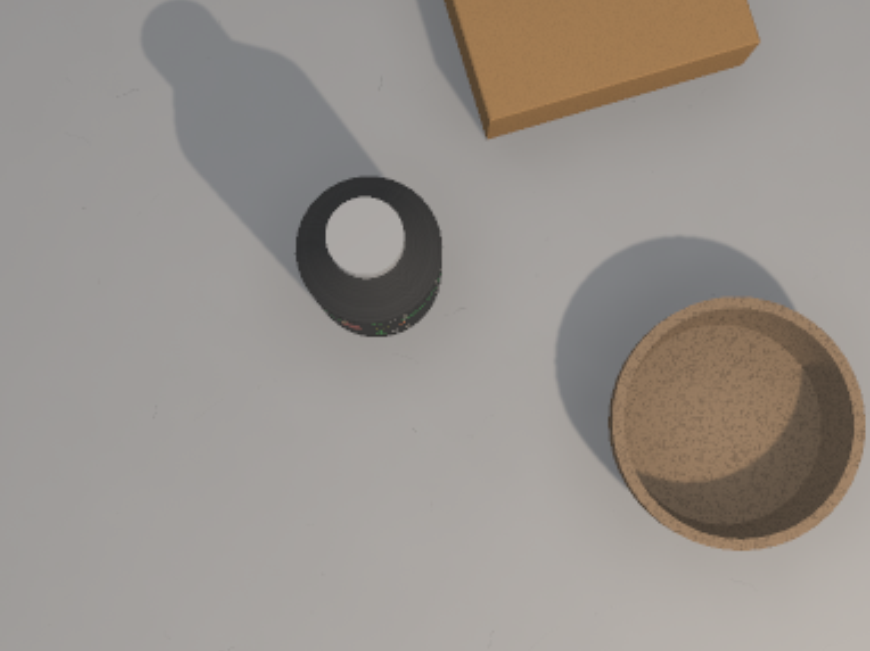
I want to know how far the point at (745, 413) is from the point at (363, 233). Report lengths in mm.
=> 220 millimeters
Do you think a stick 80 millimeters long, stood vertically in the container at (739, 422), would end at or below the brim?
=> no
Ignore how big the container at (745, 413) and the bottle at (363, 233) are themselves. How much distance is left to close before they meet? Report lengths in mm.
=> 88 millimeters
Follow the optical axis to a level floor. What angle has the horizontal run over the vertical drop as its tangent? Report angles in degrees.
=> 4°
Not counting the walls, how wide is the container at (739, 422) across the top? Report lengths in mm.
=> 99 millimeters
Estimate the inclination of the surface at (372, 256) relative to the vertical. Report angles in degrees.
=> 89°
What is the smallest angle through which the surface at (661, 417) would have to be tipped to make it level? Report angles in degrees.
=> 0°
